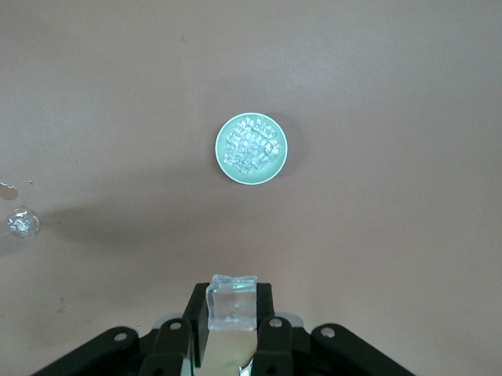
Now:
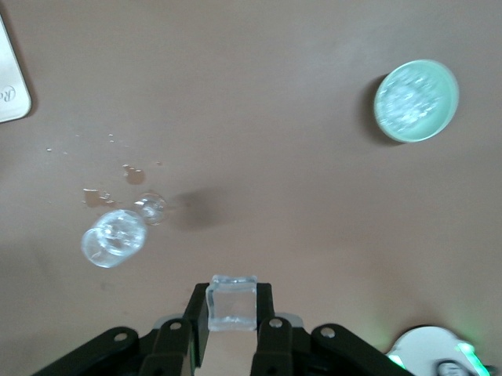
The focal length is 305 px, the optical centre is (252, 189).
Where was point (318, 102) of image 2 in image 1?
[174, 139]
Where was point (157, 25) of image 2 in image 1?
[23, 56]
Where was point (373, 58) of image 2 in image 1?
[224, 103]
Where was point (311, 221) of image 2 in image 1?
[170, 245]
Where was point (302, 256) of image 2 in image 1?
[164, 276]
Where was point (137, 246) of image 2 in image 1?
out of view
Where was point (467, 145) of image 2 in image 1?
[312, 188]
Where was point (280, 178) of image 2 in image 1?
[141, 205]
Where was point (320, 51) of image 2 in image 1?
[175, 93]
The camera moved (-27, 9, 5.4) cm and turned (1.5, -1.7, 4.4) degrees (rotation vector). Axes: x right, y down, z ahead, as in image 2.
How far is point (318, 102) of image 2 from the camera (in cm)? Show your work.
In image 1: (174, 139)
Lens distortion: small
With the camera's turn undone = (174, 139) rotated by (-1.5, 1.7, -4.4) degrees = (181, 153)
Disparity in x = 181 - 318 = -137 px
Pixels from centre = 181 - 252 = -71 px
Depth = (focal length * move right - pixels from centre * move ahead) / disparity = (305 * (-27) - (-71) * 5.4) / (-137) = (-8235 - (-383.4)) / (-137) = -7851.6 / (-137) = 57.3 cm
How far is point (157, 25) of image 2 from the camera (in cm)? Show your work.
In image 1: (23, 56)
Lens distortion: small
With the camera's turn undone = (23, 56) rotated by (-1.5, 1.7, -4.4) degrees = (30, 85)
Disparity in x = 30 - 157 = -127 px
Pixels from centre = 30 - 252 = -222 px
Depth = (focal length * move right - pixels from centre * move ahead) / disparity = (305 * (-27) - (-222) * 5.4) / (-127) = (-8235 - (-1198.8)) / (-127) = -7036.2 / (-127) = 55.4 cm
